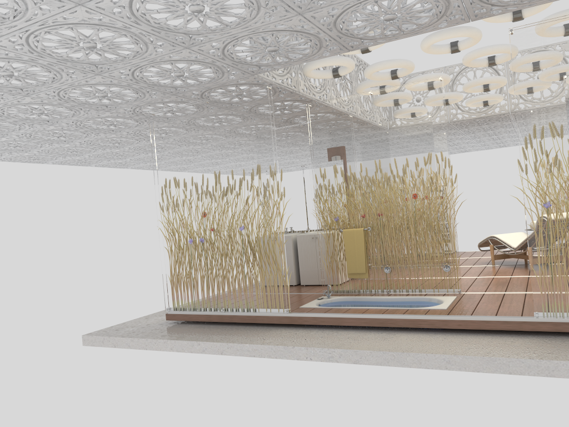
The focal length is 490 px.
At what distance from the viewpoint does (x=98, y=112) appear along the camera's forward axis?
22.9 ft

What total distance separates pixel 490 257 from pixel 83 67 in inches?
298

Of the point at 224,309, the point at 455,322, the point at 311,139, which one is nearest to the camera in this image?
the point at 455,322

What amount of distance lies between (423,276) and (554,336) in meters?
1.86

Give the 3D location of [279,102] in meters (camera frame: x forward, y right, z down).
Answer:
(7.29, -0.08, -1.65)

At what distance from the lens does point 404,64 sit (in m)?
6.73

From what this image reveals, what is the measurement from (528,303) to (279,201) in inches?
112

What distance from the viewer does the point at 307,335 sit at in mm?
5186

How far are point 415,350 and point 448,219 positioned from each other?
2134 millimetres

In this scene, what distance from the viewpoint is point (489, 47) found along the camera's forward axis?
6.47 metres

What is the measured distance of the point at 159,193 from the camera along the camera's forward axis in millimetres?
6391

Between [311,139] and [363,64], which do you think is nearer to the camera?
[311,139]

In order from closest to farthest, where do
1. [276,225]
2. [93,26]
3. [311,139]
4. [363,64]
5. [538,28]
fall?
[93,26] < [538,28] < [276,225] < [311,139] < [363,64]

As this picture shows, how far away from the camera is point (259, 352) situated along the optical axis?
16.3 feet

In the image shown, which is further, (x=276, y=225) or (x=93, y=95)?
(x=93, y=95)

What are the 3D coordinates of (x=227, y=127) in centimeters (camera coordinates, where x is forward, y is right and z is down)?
(586, -68, -103)

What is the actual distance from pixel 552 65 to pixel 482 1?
0.83m

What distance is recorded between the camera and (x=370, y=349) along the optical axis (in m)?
4.45

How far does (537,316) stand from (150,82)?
4750 millimetres

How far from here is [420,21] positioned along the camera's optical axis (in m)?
4.61

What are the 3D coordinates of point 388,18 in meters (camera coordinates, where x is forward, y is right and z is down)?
(4.42, 0.93, -1.75)

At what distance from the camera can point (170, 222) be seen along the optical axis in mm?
6327

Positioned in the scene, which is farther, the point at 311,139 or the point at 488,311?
the point at 311,139
